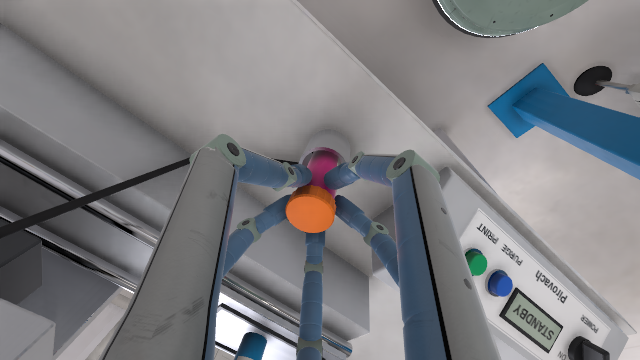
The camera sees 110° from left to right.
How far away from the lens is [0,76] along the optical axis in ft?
0.656

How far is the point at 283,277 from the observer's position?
0.252m

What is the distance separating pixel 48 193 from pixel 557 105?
116.4 centimetres

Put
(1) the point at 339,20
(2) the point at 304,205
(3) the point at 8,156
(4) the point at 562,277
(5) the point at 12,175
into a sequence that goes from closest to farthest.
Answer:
(2) the point at 304,205, (3) the point at 8,156, (5) the point at 12,175, (4) the point at 562,277, (1) the point at 339,20

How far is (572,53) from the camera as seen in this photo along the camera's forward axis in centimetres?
78.2

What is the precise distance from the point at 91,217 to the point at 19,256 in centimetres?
7.3

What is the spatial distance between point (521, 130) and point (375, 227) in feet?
3.710

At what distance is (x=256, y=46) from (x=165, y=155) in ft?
0.515

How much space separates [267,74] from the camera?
215 mm

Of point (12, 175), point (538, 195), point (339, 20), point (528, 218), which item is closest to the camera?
point (12, 175)

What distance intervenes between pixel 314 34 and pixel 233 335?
1.133ft

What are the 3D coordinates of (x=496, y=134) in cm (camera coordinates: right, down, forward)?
(74.7, -19.2, 95.9)

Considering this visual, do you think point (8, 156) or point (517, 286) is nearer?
point (8, 156)

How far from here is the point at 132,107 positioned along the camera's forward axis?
0.848 ft

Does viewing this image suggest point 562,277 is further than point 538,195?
No

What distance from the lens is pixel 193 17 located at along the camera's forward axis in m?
0.200

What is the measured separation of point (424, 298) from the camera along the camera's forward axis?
44mm

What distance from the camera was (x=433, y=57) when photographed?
853 mm

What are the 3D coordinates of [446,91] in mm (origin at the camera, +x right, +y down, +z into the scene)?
(505, -353, 905)

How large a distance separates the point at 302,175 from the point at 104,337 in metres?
3.260

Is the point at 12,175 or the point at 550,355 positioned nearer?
the point at 12,175

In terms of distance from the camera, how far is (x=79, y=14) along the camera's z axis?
215mm

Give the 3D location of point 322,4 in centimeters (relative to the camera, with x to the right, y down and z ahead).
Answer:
(0.9, -63.7, 82.4)
